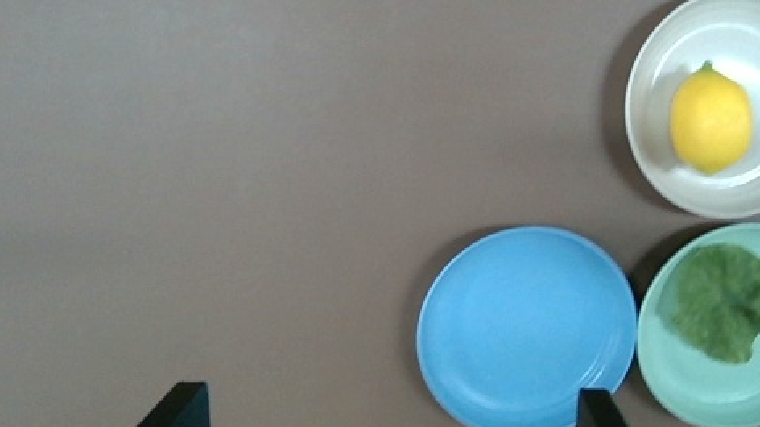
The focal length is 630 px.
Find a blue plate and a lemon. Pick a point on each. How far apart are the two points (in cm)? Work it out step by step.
Blue plate: at (527, 324), depth: about 56.7 cm
Lemon: at (712, 120), depth: about 49.5 cm
Offset in the image plane: about 22.5 cm
Depth offset = 56.7 - 49.5 = 7.2 cm
Distance = sqrt(offset in the image plane^2 + depth offset^2) = sqrt(22.5^2 + 7.2^2) = 23.6 cm
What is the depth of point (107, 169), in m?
0.530
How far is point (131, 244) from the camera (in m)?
0.540
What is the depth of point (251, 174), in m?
0.539
